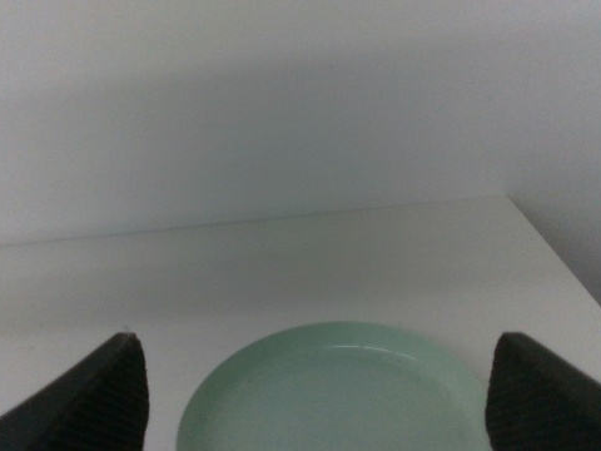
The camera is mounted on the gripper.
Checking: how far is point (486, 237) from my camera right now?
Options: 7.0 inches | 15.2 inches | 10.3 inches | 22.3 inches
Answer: 22.3 inches
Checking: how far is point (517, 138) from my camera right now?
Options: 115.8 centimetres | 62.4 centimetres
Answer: 62.4 centimetres
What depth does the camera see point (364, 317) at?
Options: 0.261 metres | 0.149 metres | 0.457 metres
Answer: 0.457 metres
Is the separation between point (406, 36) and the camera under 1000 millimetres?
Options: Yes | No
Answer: Yes
